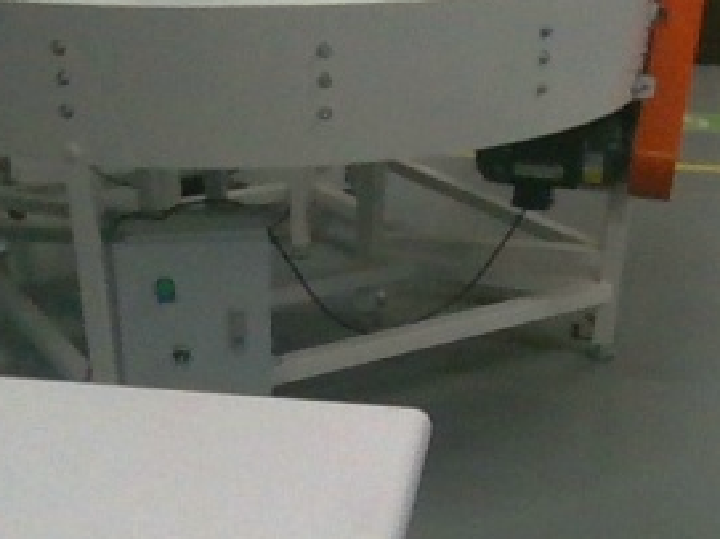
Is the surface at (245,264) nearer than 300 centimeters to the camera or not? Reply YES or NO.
YES
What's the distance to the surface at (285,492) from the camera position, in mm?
586 millimeters
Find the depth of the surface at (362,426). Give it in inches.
25.7 inches
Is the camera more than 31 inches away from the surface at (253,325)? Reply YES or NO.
YES
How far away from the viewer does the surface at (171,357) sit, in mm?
1801 millimeters
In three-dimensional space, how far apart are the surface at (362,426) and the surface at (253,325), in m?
1.171 meters
